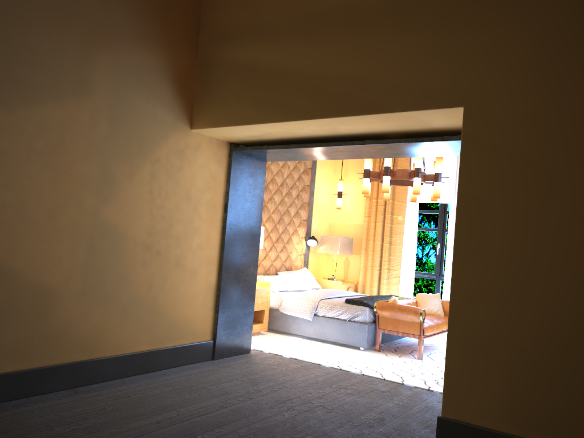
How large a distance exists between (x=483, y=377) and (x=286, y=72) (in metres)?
2.71

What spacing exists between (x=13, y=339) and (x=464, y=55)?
356 cm

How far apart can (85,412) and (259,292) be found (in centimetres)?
334

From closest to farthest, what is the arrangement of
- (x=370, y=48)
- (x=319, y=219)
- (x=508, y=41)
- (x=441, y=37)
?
1. (x=508, y=41)
2. (x=441, y=37)
3. (x=370, y=48)
4. (x=319, y=219)

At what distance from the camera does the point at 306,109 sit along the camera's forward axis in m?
3.99

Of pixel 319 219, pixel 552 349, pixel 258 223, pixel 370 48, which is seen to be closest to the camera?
pixel 552 349

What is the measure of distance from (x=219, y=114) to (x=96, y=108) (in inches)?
42.3

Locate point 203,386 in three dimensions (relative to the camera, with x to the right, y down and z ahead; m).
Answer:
(-0.72, 1.28, 4.12)

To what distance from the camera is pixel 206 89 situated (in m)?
4.62

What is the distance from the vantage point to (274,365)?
200 inches

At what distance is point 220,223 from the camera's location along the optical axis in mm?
5095

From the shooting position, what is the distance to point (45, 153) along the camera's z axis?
355 cm

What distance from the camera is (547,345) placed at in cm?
293

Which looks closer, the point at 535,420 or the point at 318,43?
the point at 535,420

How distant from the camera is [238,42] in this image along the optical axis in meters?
4.45

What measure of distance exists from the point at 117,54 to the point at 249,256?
7.86 feet

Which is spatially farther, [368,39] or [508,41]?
[368,39]

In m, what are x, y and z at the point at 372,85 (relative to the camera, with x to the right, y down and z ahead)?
(0.58, -1.05, 3.68)

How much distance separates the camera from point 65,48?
11.9ft

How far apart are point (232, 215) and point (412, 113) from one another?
2.29 m

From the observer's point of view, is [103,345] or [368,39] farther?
[103,345]

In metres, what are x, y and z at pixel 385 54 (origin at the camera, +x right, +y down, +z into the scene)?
(0.67, -1.26, 3.64)

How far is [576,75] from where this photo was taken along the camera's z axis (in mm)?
2950
